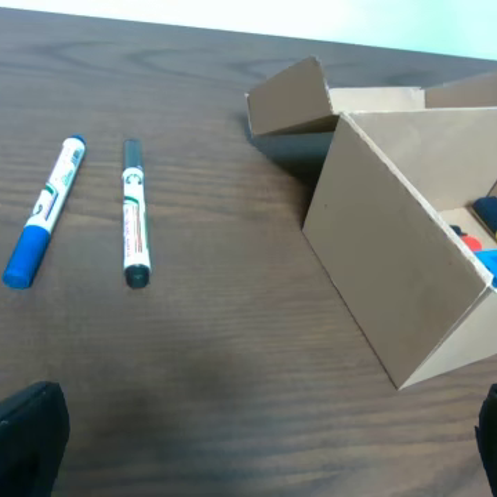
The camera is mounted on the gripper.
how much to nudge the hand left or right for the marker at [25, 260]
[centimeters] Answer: It's 13.9cm to the left.
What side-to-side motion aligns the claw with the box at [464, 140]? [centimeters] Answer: 14.3cm to the right.
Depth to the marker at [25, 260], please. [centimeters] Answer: 25.5cm from the camera.
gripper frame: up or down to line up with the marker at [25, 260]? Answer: The gripper should go down.
